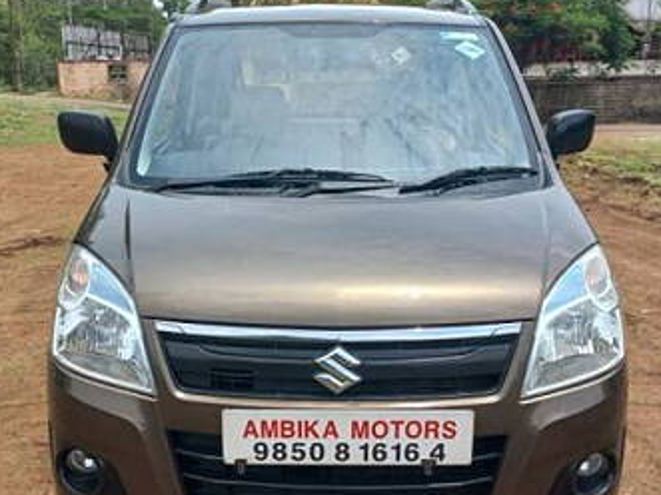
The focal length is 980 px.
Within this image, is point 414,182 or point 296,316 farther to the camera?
point 414,182

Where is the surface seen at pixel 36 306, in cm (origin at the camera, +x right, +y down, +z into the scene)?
(-195, 39, 645)

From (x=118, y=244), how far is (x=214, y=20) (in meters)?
1.57

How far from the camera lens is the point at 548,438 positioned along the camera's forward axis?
8.43 feet

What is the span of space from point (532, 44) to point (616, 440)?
106 ft

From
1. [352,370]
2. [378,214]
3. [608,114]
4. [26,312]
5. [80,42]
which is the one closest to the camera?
[352,370]

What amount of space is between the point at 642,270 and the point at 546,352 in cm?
539

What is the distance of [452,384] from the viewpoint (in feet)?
8.32

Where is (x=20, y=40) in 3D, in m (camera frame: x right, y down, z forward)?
(-17.41, -11.56, 55.80)

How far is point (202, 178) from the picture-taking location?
335 centimetres

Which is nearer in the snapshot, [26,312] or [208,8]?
[208,8]

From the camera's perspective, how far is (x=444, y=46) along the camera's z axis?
158 inches

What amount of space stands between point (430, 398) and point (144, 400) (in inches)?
29.5

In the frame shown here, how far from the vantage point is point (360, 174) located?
3368 mm

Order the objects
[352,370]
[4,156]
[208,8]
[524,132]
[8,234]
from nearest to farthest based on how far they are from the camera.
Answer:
[352,370]
[524,132]
[208,8]
[8,234]
[4,156]

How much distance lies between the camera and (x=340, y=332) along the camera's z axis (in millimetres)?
2515

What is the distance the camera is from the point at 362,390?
2501mm

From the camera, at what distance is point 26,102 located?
3297 centimetres

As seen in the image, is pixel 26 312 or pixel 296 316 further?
pixel 26 312

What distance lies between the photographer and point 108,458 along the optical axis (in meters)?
2.60

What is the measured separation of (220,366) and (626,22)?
33.0 metres

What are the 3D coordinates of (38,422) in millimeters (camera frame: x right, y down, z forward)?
(-1311, 785, 4334)

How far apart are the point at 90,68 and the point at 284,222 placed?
4348cm
